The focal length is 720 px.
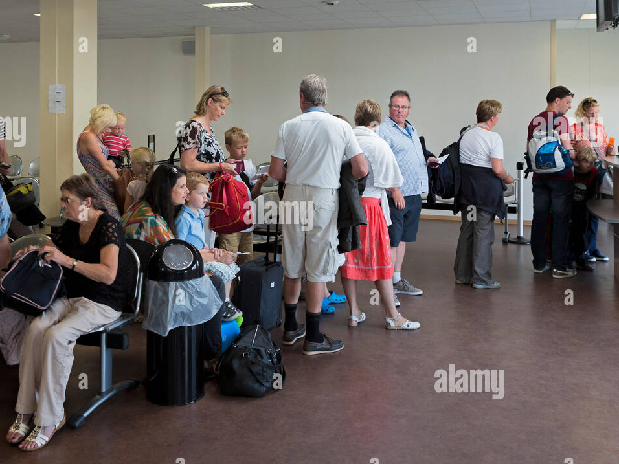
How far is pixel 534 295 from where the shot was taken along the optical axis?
255 inches

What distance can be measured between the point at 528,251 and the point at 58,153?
5.97 metres

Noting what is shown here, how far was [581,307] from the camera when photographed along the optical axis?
6.05m

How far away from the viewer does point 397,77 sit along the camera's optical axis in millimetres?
12333

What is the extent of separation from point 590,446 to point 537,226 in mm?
4291

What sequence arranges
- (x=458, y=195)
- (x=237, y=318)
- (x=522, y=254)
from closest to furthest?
1. (x=237, y=318)
2. (x=458, y=195)
3. (x=522, y=254)

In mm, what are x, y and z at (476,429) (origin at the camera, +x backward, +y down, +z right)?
(-3509, 960, 812)

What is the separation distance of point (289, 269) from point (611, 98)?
9631 millimetres

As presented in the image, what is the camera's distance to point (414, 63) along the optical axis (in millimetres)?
12192

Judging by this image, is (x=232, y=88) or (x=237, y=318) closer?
(x=237, y=318)

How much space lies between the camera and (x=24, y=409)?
3.27 metres

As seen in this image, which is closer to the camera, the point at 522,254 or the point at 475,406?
the point at 475,406

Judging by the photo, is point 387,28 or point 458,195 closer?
point 458,195

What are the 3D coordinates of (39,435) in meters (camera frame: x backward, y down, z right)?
(-3.21, 0.93, -1.23)

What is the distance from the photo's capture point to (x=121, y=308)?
11.7 feet

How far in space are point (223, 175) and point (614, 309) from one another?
3422 mm

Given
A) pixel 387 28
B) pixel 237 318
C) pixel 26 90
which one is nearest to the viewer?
pixel 237 318

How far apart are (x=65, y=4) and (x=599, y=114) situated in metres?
8.80

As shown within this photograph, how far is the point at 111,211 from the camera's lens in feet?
15.4

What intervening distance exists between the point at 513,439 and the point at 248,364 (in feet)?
4.57

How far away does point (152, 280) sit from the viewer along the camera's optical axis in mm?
3646

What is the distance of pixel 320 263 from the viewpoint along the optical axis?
452cm

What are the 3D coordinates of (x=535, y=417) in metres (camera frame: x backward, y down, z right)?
(-3.67, 0.94, 1.14)
